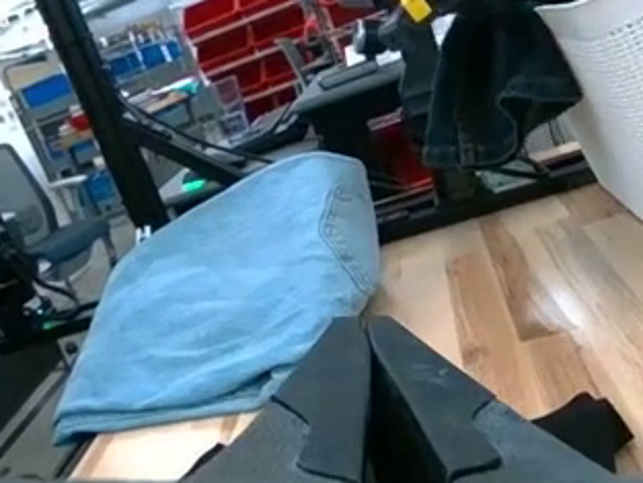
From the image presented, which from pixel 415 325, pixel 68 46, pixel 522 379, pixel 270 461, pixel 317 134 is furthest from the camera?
pixel 317 134

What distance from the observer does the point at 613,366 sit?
1.435 ft

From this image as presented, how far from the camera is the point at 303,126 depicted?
3.955 ft

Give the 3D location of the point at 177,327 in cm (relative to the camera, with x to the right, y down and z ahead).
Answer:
(-14.1, 8.4, 64.5)

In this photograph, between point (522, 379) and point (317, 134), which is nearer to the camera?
point (522, 379)

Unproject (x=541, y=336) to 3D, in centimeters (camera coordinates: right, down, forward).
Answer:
(16.0, 6.9, 49.8)

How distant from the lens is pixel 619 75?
451 mm

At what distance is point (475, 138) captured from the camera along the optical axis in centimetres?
58.1

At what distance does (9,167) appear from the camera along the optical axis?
3435mm

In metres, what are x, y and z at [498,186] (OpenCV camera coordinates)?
(0.204, -0.065, 0.787)

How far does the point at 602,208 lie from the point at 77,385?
546 mm

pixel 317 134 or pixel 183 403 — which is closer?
pixel 183 403

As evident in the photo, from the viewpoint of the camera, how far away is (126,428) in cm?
58.3

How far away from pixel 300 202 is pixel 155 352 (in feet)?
0.669

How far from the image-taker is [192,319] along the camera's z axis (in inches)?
25.27

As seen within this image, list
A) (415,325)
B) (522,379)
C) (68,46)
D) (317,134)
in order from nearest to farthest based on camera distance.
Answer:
(522,379) < (415,325) < (68,46) < (317,134)

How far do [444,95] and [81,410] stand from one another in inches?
17.15

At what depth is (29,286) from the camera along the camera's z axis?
0.913 metres

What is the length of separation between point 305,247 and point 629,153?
283mm

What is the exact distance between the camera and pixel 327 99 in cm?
111.6

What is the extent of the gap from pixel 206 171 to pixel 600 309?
475 millimetres

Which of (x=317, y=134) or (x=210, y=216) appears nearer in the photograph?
(x=210, y=216)

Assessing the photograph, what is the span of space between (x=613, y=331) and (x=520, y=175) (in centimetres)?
34.0
